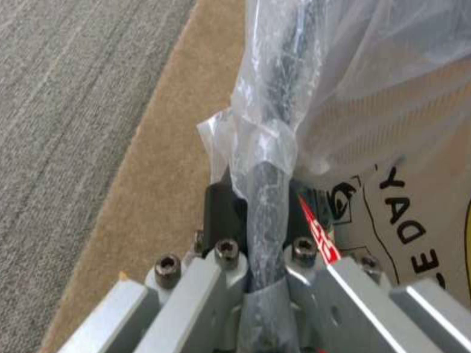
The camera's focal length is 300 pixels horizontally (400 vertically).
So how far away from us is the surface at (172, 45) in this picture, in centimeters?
56.0 cm
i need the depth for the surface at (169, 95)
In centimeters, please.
50.7 cm
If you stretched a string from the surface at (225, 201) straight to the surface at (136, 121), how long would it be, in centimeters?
39.2 cm
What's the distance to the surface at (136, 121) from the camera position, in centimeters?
47.3 cm
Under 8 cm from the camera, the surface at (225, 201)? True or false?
false
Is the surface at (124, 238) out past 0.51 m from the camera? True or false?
false
